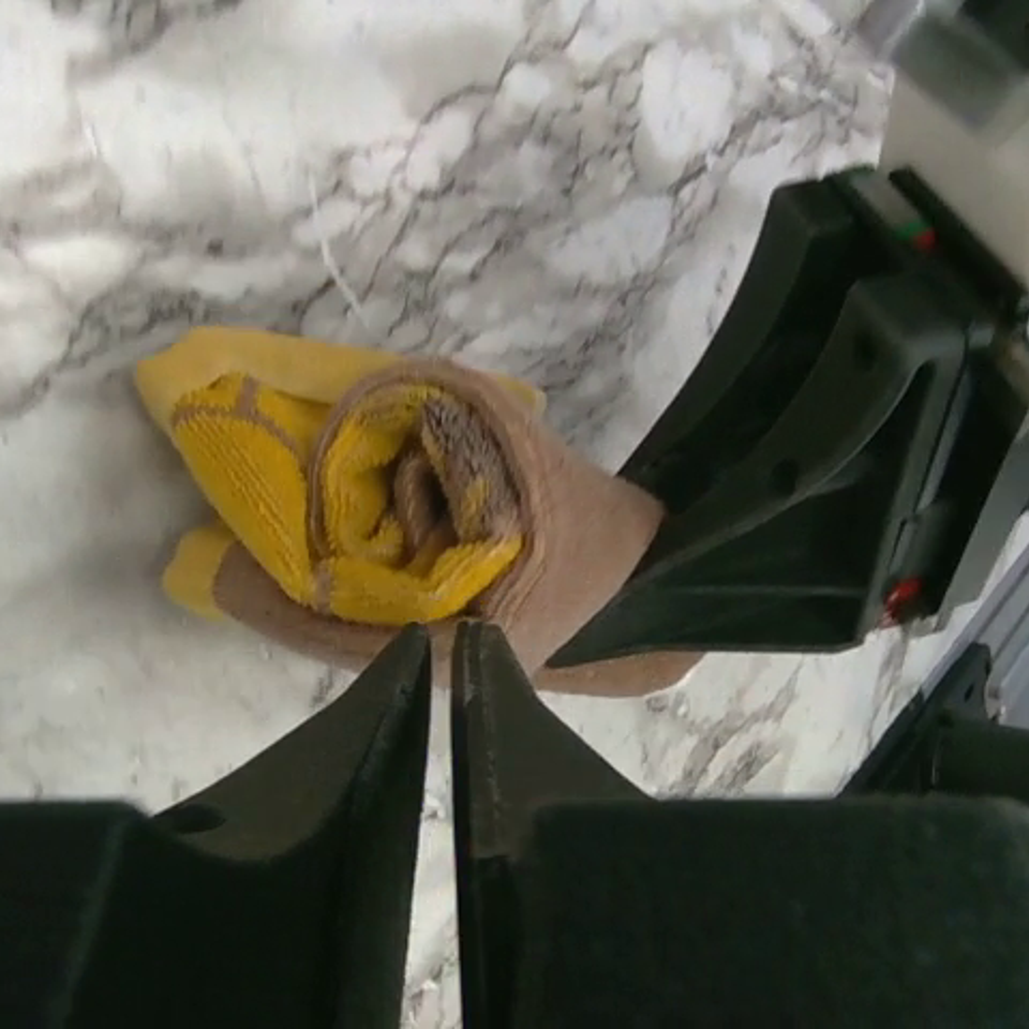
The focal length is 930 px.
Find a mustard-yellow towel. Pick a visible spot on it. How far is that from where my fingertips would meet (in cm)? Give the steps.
Where the fingertips would meet: pixel (443, 642), depth ~ 14.9 cm
Mustard-yellow towel: pixel (369, 513), depth ~ 18.1 cm
Ahead = object depth - fingertip depth = 18.1 - 14.9 = 3.2 cm
Right of the fingertips ~ -1.6 cm
Down from the fingertips ~ -2.1 cm
Total distance = sqrt(ahead**2 + right**2 + down**2) = sqrt(3.2**2 + (-1.6)**2 + (-2.1)**2) = 4.1 cm
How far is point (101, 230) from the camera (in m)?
0.203
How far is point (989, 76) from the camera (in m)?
0.149
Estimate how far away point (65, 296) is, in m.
0.198
